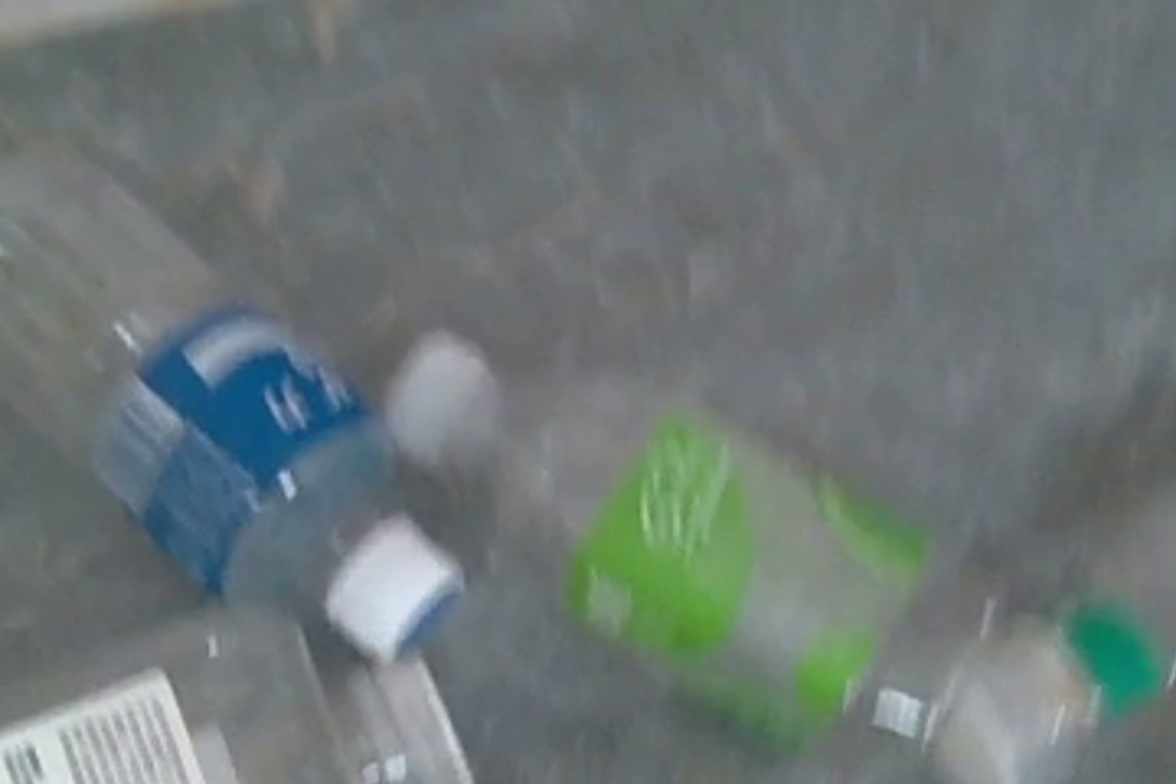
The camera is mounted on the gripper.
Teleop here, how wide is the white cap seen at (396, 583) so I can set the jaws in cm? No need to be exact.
~3 cm.
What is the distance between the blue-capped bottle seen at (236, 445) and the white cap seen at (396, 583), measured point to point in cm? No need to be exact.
~5 cm.
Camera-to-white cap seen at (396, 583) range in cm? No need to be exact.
~31 cm.
